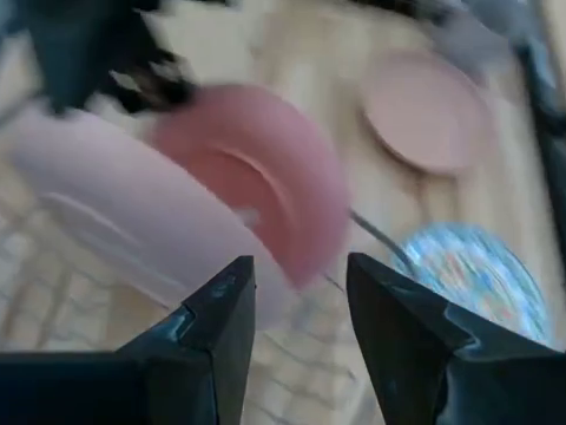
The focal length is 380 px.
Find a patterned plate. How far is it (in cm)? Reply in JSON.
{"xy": [471, 270], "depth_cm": 44.2}
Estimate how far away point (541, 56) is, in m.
0.630
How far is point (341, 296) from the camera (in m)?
0.400
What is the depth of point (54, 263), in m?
0.355
